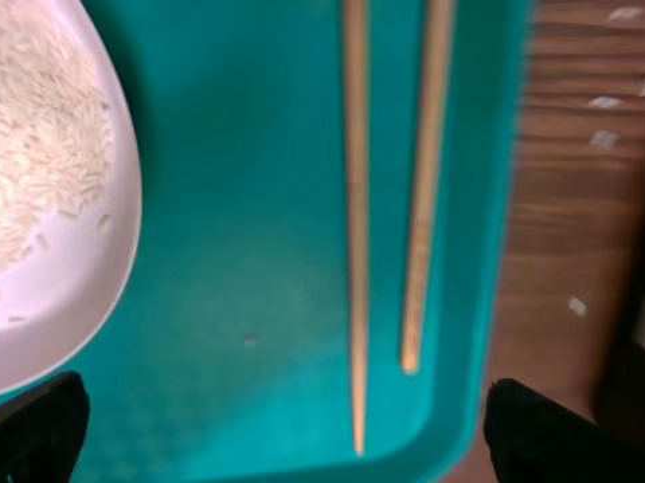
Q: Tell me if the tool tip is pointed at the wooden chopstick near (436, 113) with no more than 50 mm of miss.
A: no
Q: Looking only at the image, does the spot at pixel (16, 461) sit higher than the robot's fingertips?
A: no
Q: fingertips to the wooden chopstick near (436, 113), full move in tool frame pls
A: right 50 mm, then up 47 mm, then forward 80 mm
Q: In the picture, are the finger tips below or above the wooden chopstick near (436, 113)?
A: below
